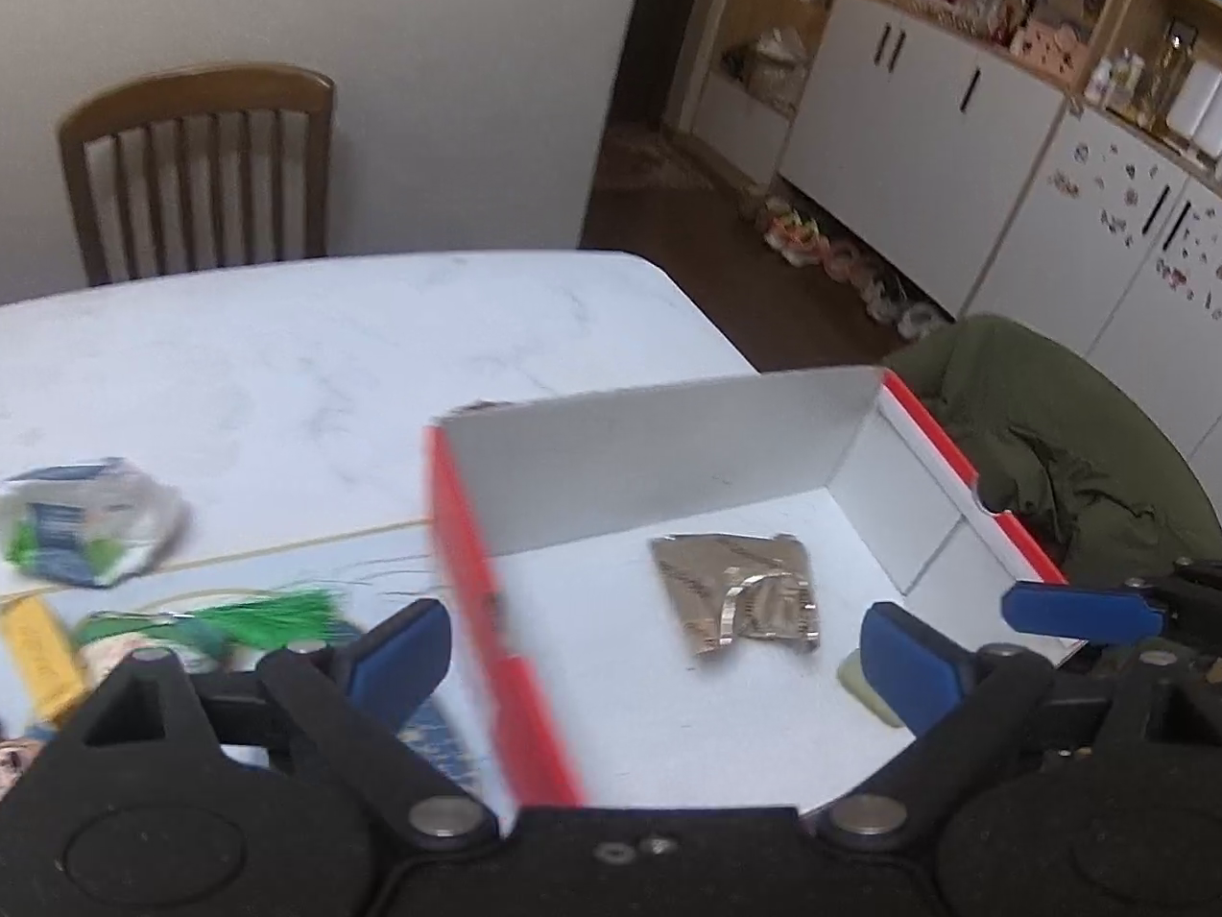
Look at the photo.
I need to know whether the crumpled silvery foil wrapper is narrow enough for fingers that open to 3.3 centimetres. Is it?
No.

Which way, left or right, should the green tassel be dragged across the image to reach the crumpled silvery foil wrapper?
right

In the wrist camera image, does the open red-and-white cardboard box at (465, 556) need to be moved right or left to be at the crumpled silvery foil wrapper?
right

